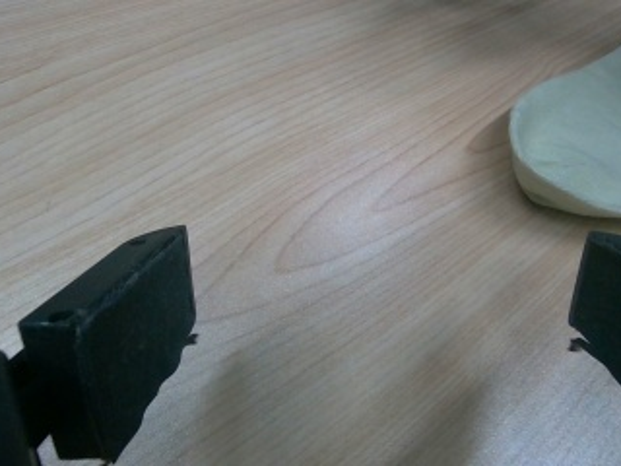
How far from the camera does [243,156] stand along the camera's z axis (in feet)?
0.507

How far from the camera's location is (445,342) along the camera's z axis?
117 millimetres

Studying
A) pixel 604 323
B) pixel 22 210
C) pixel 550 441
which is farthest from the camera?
pixel 22 210

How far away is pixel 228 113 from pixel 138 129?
3.3 centimetres

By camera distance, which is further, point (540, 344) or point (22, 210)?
point (22, 210)

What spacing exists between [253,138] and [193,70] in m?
0.048

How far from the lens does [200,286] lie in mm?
125

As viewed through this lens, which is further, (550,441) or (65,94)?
(65,94)

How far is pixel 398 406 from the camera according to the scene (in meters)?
0.107

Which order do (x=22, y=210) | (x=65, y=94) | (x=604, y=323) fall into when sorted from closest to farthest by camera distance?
(x=604, y=323)
(x=22, y=210)
(x=65, y=94)

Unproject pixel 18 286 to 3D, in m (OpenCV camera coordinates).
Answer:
(-0.082, 0.015, 0.124)

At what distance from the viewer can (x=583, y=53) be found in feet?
0.661

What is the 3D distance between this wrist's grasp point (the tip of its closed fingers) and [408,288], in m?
0.020

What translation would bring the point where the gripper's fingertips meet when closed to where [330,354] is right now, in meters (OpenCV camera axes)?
(-0.013, 0.025, 0.002)

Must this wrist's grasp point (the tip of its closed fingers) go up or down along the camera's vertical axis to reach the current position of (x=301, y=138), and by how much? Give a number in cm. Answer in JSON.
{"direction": "up", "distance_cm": 4.3}

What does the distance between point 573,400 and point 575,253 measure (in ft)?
0.165

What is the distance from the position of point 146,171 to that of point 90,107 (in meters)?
0.042

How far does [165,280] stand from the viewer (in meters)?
0.082

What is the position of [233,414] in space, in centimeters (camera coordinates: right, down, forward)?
(-1.9, 4.5, 10.6)

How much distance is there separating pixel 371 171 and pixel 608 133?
107 millimetres

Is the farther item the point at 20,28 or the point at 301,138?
the point at 20,28

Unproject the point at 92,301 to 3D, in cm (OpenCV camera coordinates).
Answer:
(-3.2, 1.0, 6.4)

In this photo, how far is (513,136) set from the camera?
0.149 metres

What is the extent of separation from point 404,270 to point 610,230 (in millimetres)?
79

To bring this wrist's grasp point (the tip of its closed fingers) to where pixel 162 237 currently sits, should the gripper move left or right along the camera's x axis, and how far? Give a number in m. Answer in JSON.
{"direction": "left", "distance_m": 0.048}

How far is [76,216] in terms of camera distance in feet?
0.453

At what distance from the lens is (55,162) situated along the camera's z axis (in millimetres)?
150
